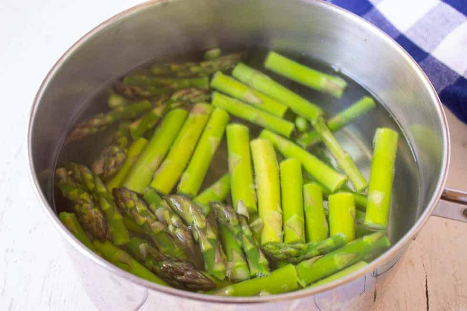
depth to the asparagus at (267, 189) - 0.35 meters
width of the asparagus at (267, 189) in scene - 0.01 meters
